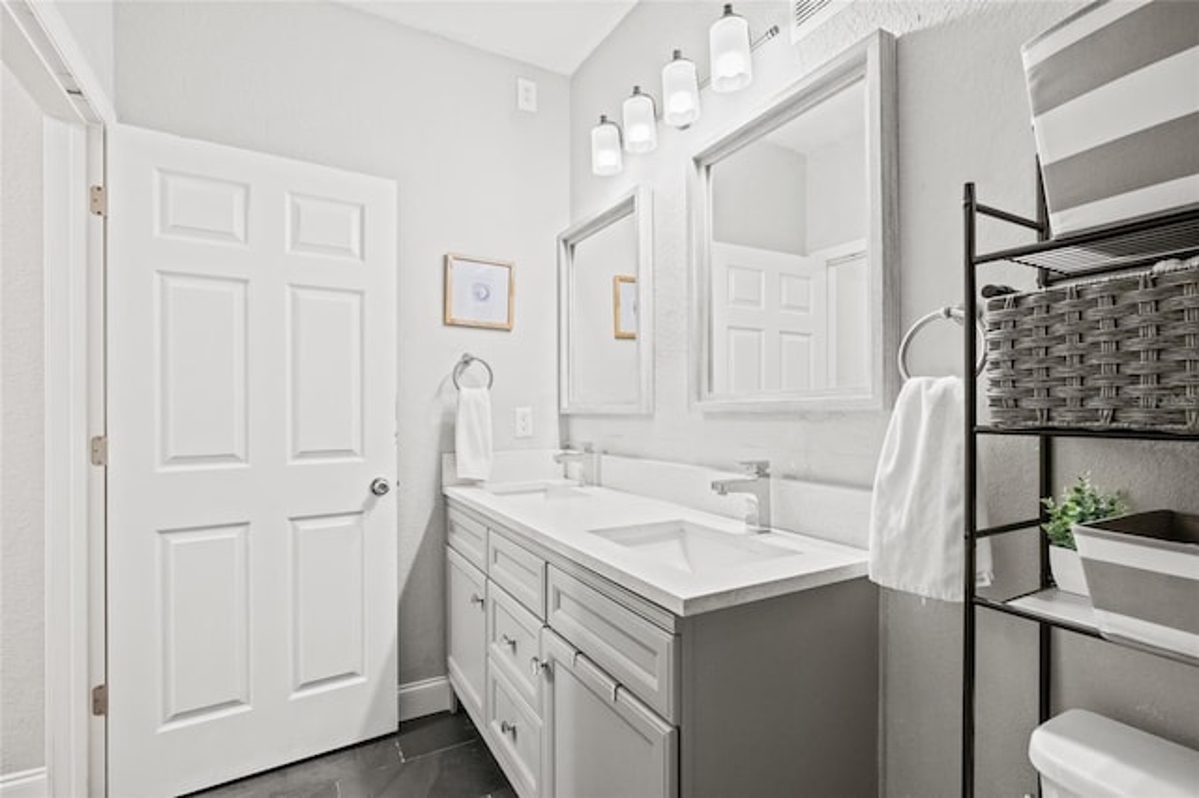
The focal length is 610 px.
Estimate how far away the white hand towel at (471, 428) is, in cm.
225.0
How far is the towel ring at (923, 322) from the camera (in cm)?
108.5
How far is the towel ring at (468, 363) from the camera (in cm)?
234.4
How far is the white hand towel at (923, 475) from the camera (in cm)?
103.2
